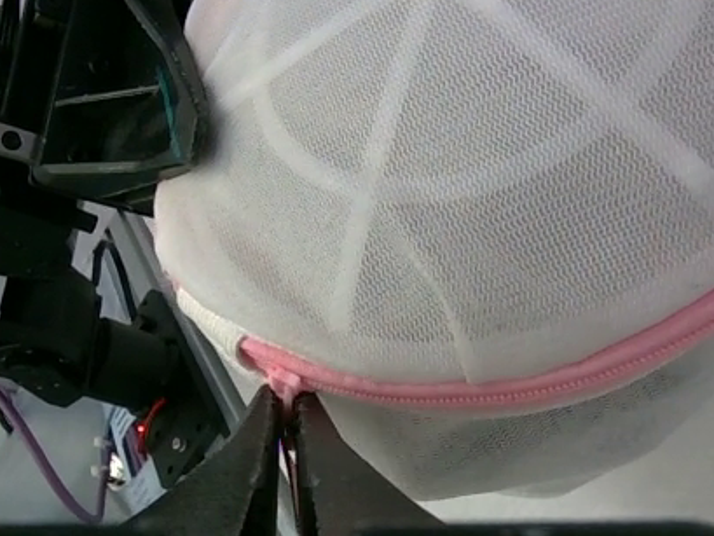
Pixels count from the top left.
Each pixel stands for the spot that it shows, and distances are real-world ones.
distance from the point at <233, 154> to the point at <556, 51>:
6.8 cm
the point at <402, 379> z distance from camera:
12.9 cm
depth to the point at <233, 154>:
14.9 cm
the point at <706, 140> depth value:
11.3 cm
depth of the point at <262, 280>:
14.1 cm
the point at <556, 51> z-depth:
11.9 cm
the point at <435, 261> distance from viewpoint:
12.5 cm
